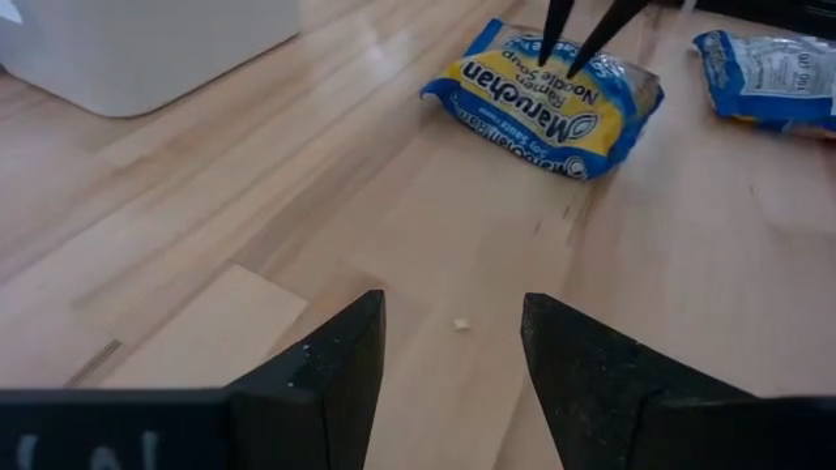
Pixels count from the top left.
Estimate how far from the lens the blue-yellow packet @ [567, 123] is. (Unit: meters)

0.243

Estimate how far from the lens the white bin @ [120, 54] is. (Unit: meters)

0.231

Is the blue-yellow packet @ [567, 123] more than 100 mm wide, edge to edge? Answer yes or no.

No.

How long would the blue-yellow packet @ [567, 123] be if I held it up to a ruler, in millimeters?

116

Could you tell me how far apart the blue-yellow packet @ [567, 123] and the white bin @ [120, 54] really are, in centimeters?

25.3

